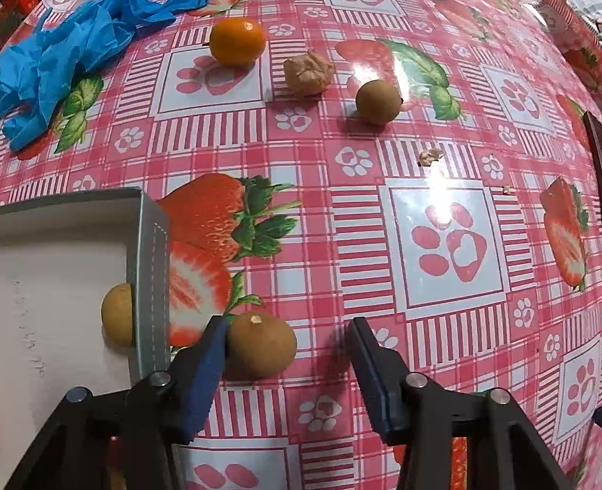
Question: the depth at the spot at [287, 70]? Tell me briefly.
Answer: The z-distance from the camera to the spot at [287, 70] is 5.5 inches.

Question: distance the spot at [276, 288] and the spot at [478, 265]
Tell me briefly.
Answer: The distance from the spot at [276, 288] to the spot at [478, 265] is 4.3 inches.

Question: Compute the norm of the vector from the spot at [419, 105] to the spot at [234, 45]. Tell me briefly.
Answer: The spot at [419, 105] and the spot at [234, 45] sit about 4.7 inches from each other.

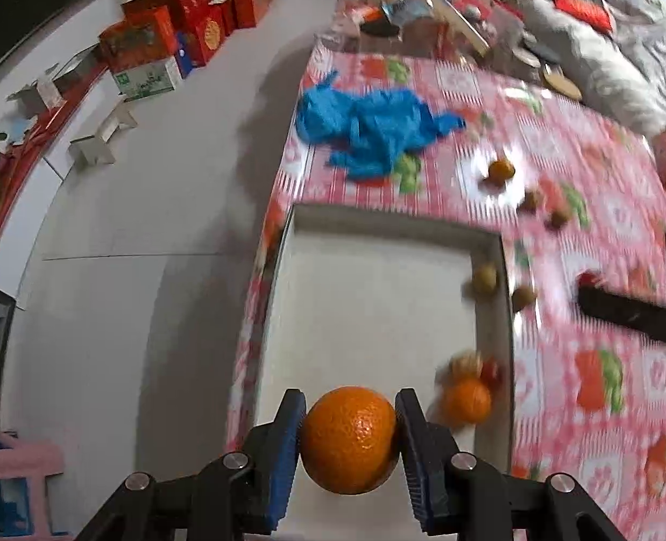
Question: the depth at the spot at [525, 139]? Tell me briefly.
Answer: The z-distance from the camera to the spot at [525, 139] is 16.7 inches.

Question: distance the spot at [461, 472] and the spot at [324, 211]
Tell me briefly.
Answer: The distance from the spot at [461, 472] to the spot at [324, 211] is 10.9 inches.

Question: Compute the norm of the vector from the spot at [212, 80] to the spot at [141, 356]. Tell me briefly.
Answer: The spot at [212, 80] and the spot at [141, 356] sit about 53.3 inches from each other.

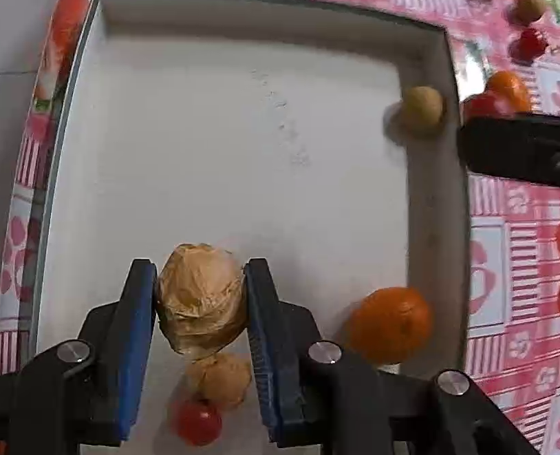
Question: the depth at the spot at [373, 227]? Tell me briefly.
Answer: The z-distance from the camera to the spot at [373, 227] is 9.1 inches.

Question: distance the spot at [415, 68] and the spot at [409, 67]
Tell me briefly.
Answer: The distance from the spot at [415, 68] to the spot at [409, 67] is 0.2 inches.

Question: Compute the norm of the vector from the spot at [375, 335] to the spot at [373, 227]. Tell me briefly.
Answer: The spot at [375, 335] and the spot at [373, 227] sit about 2.4 inches from each other.

